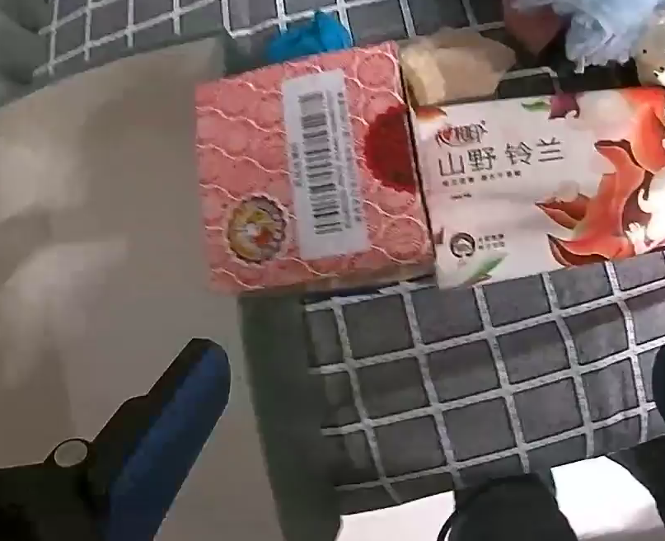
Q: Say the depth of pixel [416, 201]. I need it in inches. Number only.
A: 6.2
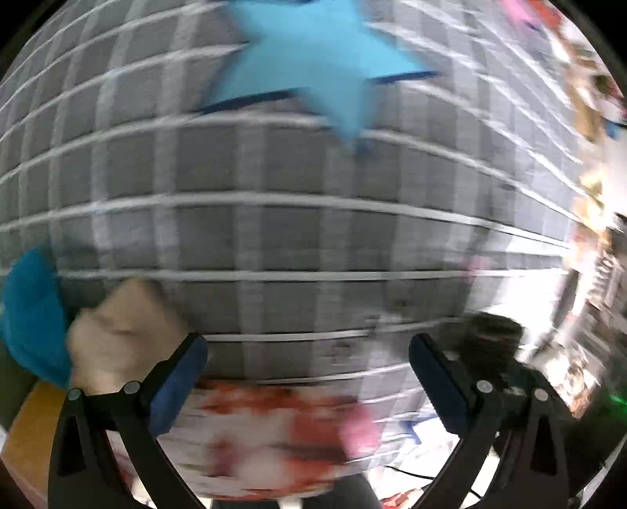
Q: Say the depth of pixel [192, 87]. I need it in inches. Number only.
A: 2.3
